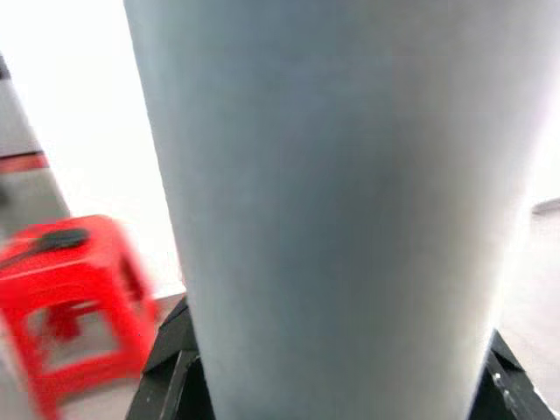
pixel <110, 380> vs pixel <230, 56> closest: pixel <230, 56>
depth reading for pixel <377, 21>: 42 mm
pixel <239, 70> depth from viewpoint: 43 mm
